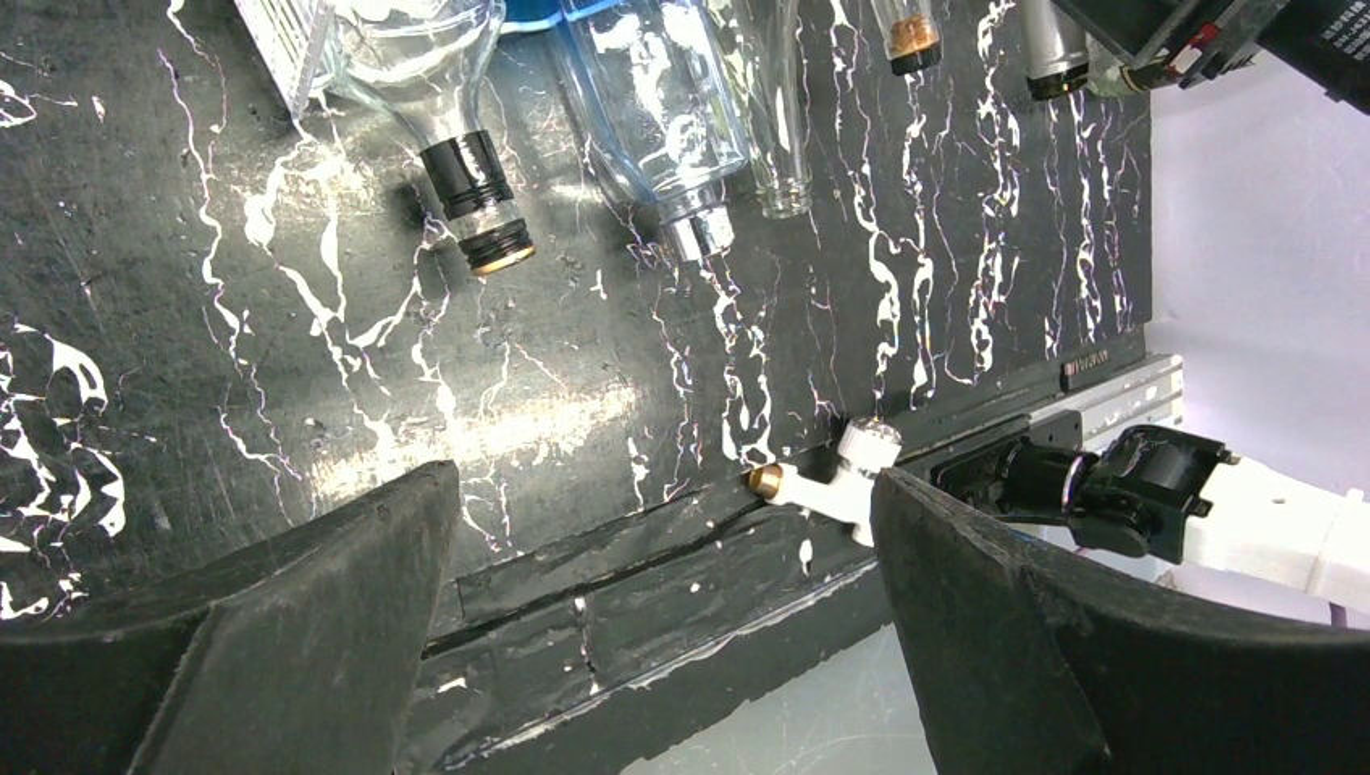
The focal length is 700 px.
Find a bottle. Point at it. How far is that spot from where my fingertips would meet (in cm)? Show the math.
Where the fingertips would meet: at (661, 477), depth ≈ 14.9 cm
Bottle: at (643, 65), depth ≈ 29.9 cm
Forward = object depth - fingertip depth = 29.9 - 14.9 = 15.0 cm
Right of the fingertips ≈ -1.0 cm
Down from the fingertips ≈ -15.9 cm
Straight-line distance = sqrt(forward^2 + right^2 + down^2) = sqrt(15.0^2 + (-1.0)^2 + (-15.9)^2) = 21.9 cm
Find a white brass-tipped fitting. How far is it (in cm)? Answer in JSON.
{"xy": [868, 448], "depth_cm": 46.5}
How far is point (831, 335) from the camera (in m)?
0.469
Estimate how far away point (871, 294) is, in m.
0.486
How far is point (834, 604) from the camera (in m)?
0.495
